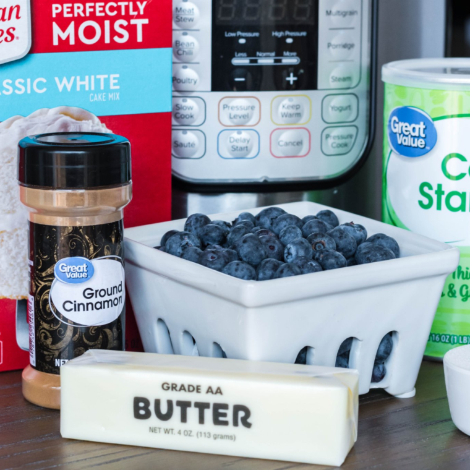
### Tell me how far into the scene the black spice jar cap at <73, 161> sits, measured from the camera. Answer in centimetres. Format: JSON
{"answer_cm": 49.1}

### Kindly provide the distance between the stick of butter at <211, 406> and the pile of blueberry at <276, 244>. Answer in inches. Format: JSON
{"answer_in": 3.7}

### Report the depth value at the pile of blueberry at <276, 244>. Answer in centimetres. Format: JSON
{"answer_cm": 53.0}

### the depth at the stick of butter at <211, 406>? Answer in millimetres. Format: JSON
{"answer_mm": 470}

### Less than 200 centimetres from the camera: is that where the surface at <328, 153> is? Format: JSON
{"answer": true}

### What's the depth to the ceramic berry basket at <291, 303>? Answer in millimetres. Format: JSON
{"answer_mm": 491}

